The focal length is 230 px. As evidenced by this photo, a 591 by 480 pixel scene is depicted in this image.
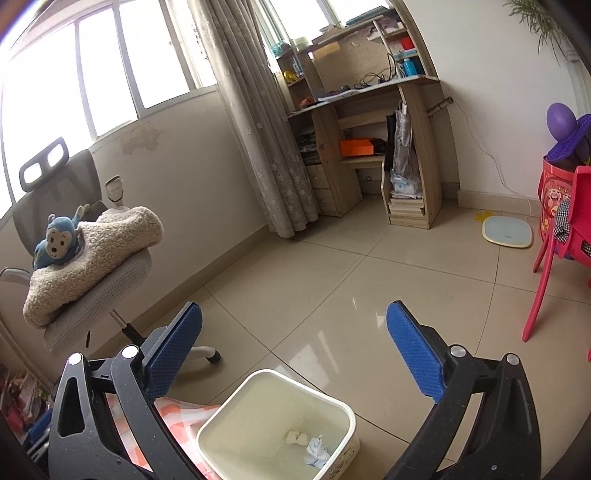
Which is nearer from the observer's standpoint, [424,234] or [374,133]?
[424,234]

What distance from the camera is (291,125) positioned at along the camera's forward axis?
1340mm

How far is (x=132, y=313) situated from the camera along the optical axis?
1.040 m

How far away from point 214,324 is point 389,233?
96.2 cm

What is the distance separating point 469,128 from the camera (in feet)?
2.491

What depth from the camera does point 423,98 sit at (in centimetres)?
87.4

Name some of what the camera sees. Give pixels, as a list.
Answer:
- red chair [576, 219]

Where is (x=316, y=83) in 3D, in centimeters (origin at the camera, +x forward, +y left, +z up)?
(131.6, -14.4, 110.5)

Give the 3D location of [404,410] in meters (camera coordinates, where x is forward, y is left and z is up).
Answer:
(0.400, -0.270, -0.418)

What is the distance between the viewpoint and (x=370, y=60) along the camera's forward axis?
3.259ft

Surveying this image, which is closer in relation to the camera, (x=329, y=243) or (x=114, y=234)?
(x=114, y=234)

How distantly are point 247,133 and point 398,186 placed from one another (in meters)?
0.815

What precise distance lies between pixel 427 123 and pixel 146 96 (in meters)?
1.547

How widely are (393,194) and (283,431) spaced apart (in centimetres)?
109.8

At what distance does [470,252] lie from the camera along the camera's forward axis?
29.00 inches

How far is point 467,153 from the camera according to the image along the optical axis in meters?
0.840

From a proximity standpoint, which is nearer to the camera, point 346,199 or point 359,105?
point 359,105

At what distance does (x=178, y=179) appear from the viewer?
3.745 feet
